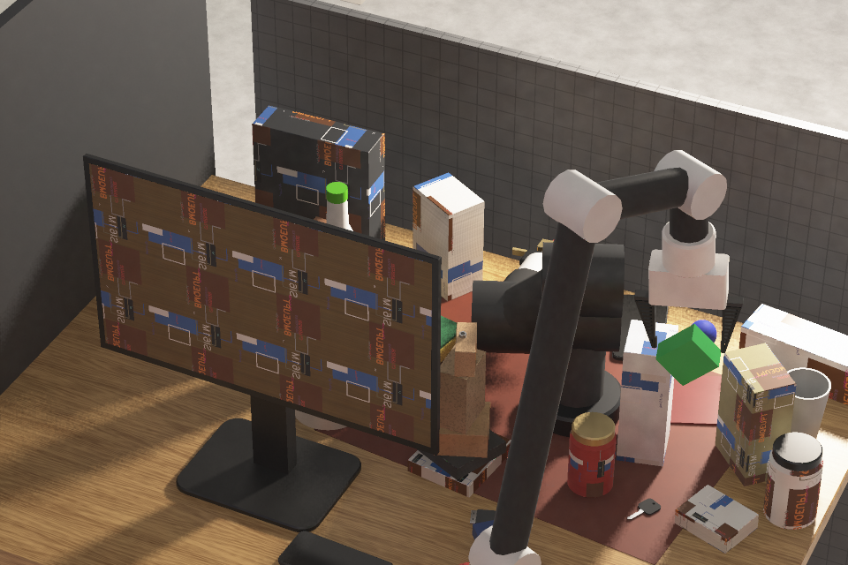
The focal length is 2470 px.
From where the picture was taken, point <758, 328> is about 11.8 feet away.
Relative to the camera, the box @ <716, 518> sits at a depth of 10.9 feet.
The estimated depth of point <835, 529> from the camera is 13.5 feet.
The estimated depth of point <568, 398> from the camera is 11.4 feet.
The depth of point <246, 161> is 17.8 feet.
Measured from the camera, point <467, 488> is 11.1 feet away.
